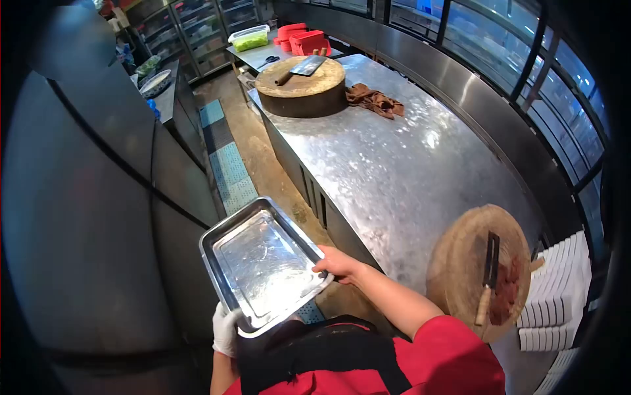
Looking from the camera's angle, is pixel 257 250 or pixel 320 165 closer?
pixel 257 250

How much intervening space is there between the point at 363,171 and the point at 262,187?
101.9 cm

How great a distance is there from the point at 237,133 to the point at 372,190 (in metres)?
1.600

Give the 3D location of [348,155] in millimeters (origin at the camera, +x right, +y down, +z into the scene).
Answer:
(136, -149, 677)

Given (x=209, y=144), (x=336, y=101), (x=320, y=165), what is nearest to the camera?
(x=320, y=165)

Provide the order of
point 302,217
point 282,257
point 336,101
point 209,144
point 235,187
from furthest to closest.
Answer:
point 209,144 → point 235,187 → point 302,217 → point 336,101 → point 282,257

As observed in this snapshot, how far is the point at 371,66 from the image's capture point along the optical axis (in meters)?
0.905

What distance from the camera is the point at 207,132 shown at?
188.2 cm

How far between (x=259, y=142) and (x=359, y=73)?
3.546 feet

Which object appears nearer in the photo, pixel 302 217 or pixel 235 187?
pixel 302 217

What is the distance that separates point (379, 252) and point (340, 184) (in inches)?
9.60

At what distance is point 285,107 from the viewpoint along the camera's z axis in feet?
2.444

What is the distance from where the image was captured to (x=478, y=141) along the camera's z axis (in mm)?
654

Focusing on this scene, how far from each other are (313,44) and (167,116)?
3.161ft

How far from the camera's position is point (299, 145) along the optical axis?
72.1 centimetres

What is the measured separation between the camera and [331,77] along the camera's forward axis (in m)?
0.731

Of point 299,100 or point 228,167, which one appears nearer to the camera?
point 299,100

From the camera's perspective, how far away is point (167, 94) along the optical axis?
3.681ft

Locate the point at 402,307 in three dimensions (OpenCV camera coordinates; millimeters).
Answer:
(181, 208, 317)

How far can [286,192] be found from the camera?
1.482m

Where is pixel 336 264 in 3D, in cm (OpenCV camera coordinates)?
(5.5, 13.1, 38.4)

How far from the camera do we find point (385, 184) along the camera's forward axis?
620mm

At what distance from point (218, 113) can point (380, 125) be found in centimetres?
190.5
